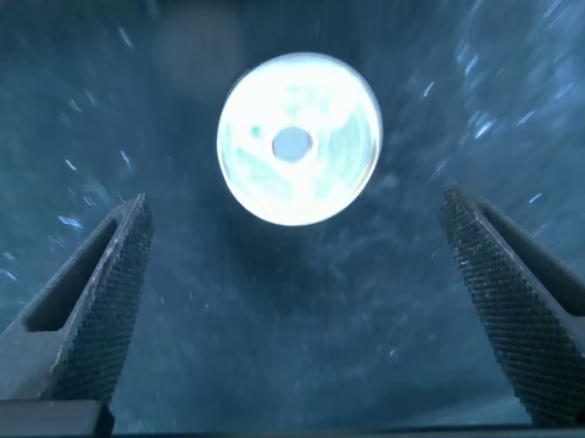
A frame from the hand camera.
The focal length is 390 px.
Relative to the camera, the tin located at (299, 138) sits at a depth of 157 millimetres.
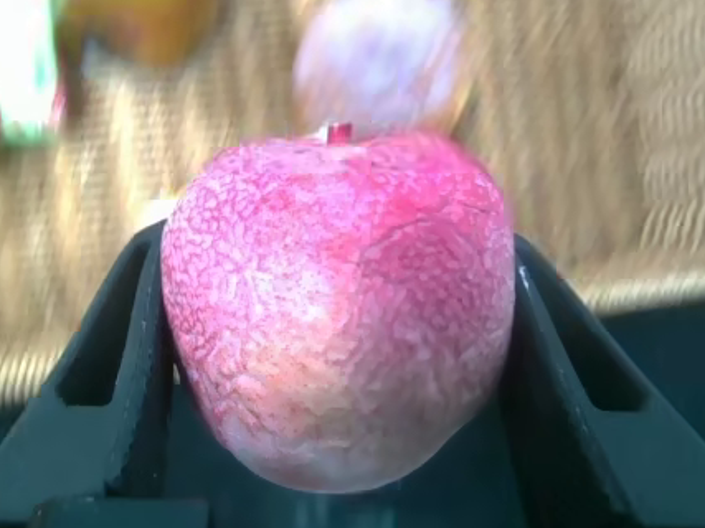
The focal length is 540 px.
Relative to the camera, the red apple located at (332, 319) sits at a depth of 80 millimetres.
